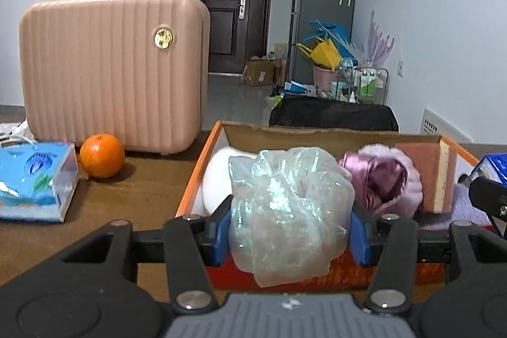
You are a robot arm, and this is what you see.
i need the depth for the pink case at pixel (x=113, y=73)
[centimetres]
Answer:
40.3 cm
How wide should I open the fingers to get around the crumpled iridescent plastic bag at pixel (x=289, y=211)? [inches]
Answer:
1.7 in
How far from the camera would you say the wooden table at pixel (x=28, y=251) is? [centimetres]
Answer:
22.8 cm
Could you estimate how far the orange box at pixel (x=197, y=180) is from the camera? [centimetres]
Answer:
27.7 cm
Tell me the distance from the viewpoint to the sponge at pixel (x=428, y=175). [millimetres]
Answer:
313 mm
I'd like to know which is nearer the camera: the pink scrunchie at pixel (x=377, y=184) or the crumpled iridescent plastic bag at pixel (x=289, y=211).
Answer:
the crumpled iridescent plastic bag
